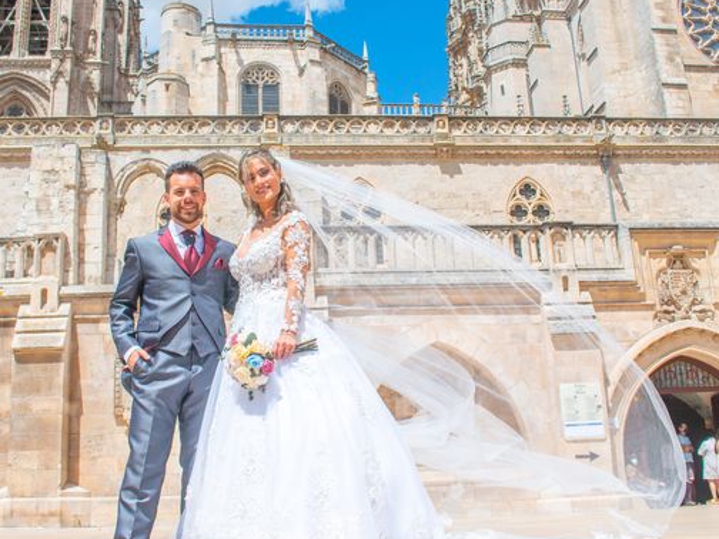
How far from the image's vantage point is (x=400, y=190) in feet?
72.1

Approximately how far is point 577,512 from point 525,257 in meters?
6.22

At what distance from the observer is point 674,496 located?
5.91 meters

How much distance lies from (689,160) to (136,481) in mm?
22093

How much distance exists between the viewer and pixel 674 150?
22.9 meters

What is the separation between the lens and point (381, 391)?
34.4ft

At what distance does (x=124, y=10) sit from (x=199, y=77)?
13897 mm

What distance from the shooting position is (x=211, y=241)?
4571mm

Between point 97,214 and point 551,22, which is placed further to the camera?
point 551,22

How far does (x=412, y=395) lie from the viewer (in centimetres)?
543

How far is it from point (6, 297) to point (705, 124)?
19.9m

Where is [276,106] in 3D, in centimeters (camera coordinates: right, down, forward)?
(-420, -822, 3938)

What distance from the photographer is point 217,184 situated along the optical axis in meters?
21.6

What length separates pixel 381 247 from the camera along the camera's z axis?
38.5ft

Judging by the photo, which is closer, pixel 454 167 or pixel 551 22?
pixel 454 167

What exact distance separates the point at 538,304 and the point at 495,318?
663 millimetres

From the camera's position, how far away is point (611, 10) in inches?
1182

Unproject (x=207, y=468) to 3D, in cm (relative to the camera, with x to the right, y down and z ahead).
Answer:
(-77, 101, 399)

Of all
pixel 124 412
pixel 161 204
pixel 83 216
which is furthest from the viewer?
pixel 161 204

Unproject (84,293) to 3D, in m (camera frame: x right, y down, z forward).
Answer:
(-4.02, 0.34, 11.40)

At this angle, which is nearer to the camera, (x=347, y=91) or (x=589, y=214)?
(x=589, y=214)

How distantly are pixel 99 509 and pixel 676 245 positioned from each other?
30.8 ft

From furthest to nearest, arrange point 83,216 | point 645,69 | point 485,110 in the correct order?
point 485,110
point 645,69
point 83,216
